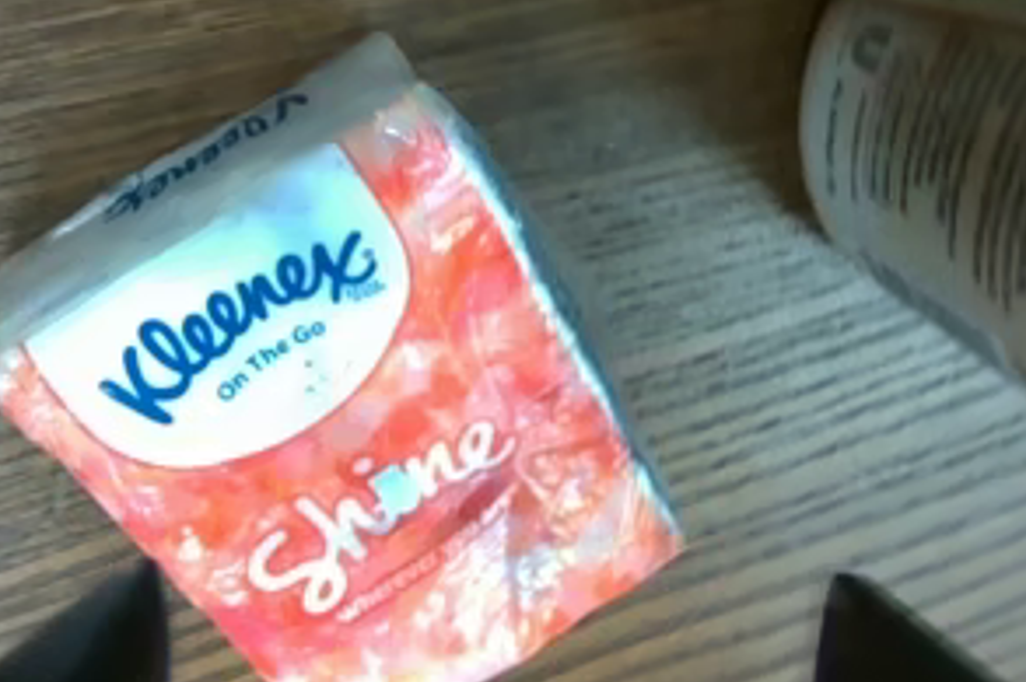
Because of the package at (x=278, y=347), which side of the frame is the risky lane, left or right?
left
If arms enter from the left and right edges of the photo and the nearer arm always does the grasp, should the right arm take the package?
no
